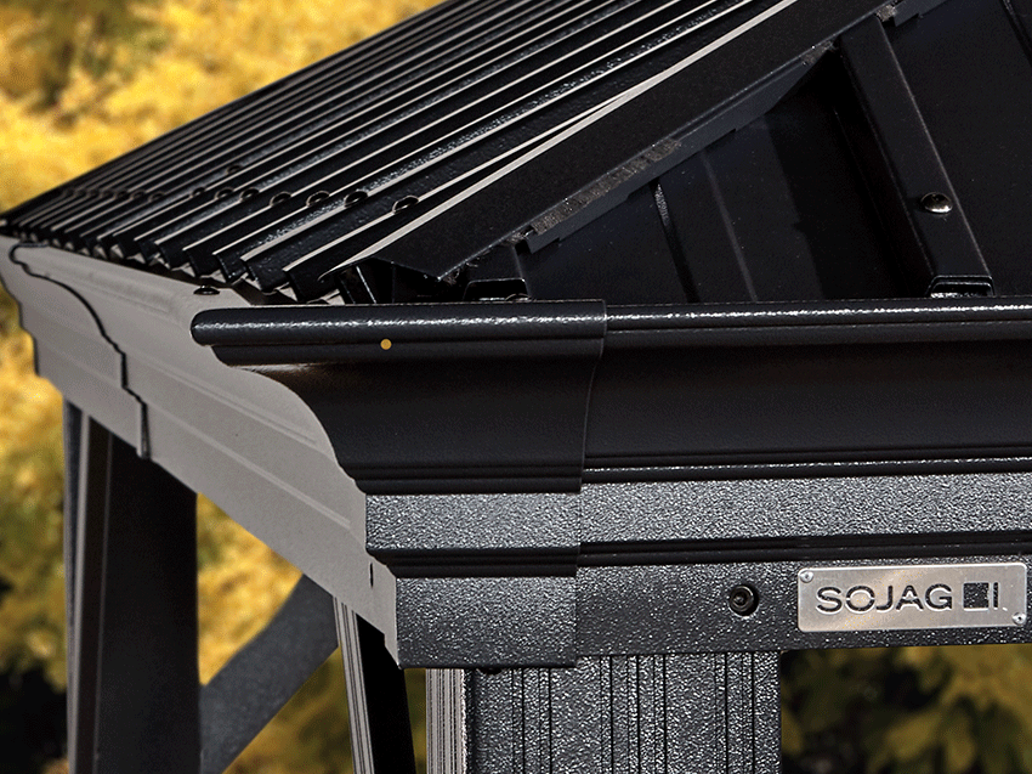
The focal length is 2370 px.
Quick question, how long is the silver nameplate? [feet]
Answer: 0.3 ft
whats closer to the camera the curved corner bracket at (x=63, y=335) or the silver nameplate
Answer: the silver nameplate
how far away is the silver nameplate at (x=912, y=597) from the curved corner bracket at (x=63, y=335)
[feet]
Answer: 2.8 ft
